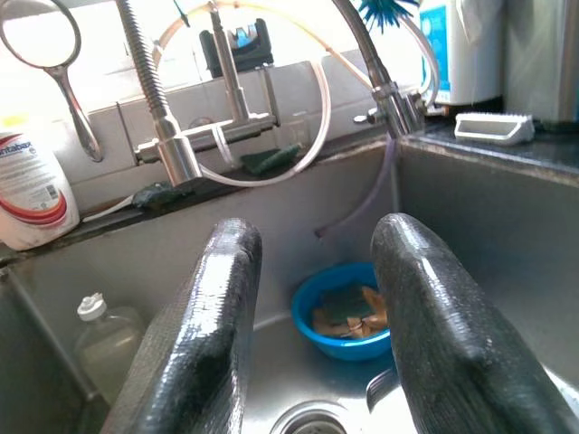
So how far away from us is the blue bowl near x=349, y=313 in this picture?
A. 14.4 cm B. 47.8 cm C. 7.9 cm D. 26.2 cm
B
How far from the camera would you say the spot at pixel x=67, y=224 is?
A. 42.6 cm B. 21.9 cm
A
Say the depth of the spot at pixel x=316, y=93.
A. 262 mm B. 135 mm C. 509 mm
C
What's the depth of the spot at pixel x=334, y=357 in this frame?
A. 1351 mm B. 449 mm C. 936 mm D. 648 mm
B
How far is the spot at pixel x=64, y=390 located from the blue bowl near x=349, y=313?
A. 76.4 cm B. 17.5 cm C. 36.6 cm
C
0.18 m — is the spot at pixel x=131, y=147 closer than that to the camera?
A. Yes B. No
B
